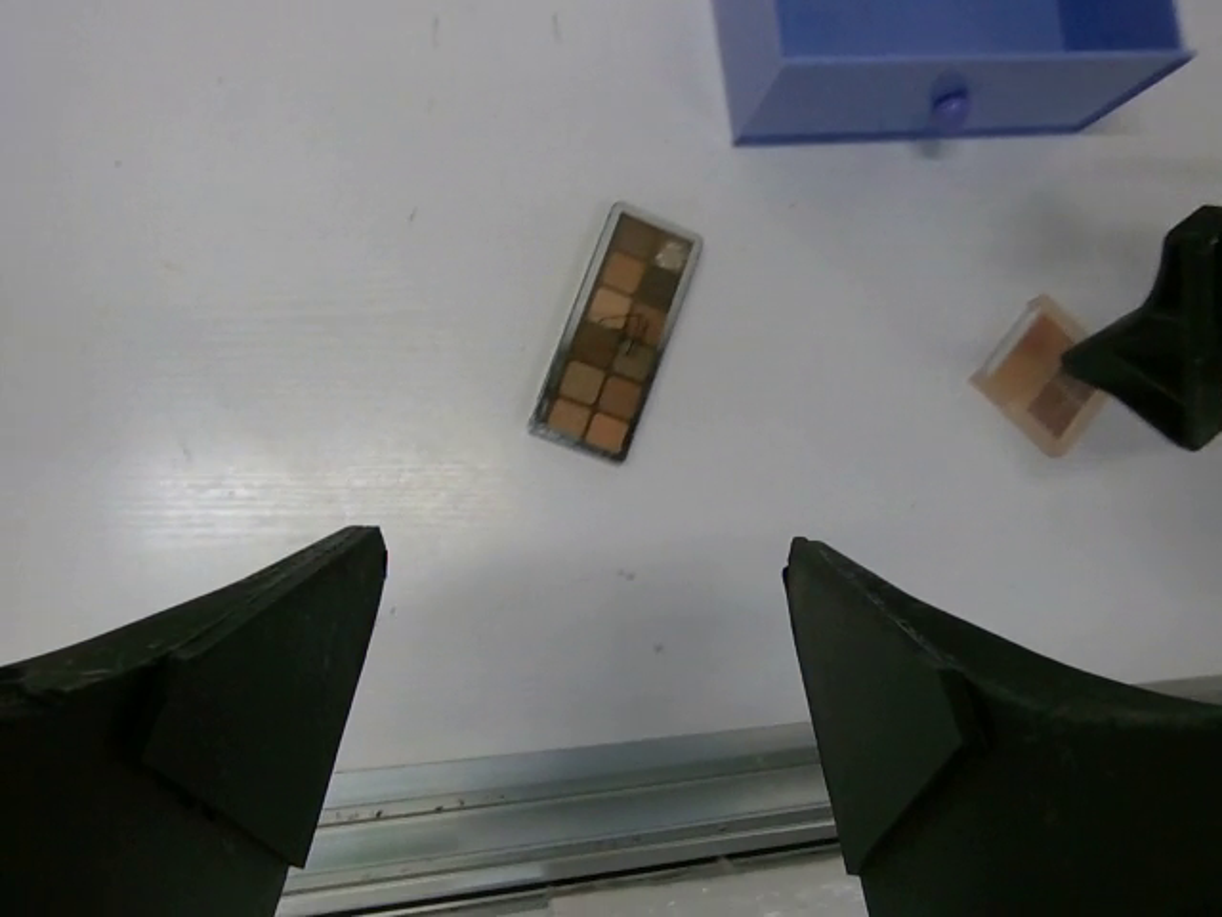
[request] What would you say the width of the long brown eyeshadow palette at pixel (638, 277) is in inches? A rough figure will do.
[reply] roughly 2 inches
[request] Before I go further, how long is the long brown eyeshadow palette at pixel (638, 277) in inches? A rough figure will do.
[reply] roughly 5 inches
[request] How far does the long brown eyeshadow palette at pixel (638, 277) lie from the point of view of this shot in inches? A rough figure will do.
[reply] roughly 15 inches
